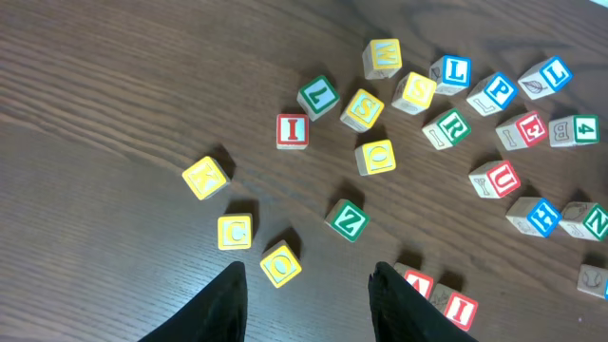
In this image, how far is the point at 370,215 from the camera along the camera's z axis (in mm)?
328

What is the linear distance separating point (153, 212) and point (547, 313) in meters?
0.441

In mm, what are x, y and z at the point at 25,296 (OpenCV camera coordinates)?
(-265, 118, 288)

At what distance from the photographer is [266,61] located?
32.6cm

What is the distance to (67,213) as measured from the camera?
29.6cm

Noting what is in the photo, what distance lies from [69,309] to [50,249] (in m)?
0.060

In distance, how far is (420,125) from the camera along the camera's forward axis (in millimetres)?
339

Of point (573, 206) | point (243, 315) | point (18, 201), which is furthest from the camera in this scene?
point (573, 206)

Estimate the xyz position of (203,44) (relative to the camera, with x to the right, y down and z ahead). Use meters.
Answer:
(-0.107, -0.132, 0.320)

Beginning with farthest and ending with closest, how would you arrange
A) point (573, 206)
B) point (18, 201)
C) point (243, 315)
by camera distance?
point (573, 206) > point (18, 201) > point (243, 315)

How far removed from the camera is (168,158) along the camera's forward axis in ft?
1.015

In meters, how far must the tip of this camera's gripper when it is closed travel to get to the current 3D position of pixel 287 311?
0.244

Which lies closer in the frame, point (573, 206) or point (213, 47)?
point (213, 47)

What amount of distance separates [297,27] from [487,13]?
0.224 metres

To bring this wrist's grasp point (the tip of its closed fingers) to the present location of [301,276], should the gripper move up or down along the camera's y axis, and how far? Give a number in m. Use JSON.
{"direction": "down", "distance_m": 0.075}

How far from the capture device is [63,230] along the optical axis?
11.61 inches

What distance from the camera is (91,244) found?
297 millimetres

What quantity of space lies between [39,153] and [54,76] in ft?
0.254

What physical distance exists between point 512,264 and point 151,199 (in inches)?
15.48

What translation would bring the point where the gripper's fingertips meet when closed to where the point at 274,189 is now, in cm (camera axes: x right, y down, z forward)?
(-3.2, -1.5, 22.4)

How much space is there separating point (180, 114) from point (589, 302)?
49.8cm

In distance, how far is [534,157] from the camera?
352mm

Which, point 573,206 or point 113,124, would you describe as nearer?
point 113,124

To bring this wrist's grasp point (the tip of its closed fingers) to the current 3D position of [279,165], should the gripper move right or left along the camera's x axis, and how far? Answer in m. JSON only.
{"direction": "left", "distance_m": 0.026}

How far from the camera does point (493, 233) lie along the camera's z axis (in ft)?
1.120

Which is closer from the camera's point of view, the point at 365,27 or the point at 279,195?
the point at 279,195

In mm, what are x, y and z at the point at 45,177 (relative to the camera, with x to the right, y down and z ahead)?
(-253, 6, 296)
